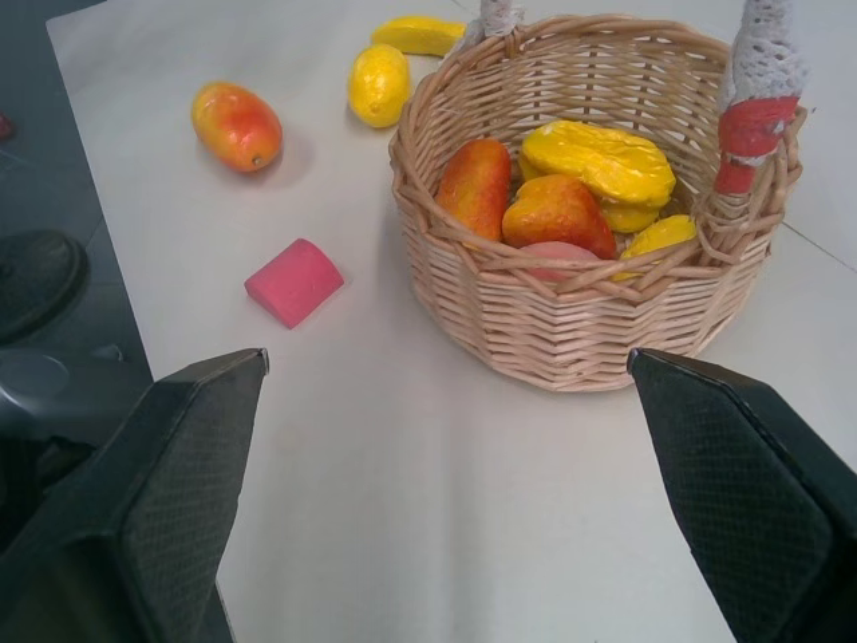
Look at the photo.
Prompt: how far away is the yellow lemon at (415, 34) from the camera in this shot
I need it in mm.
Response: 468 mm

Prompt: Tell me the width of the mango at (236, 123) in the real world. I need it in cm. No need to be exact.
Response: 8 cm

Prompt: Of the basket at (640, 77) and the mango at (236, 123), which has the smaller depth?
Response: The basket

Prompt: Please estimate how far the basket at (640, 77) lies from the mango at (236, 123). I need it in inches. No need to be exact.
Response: 11 in

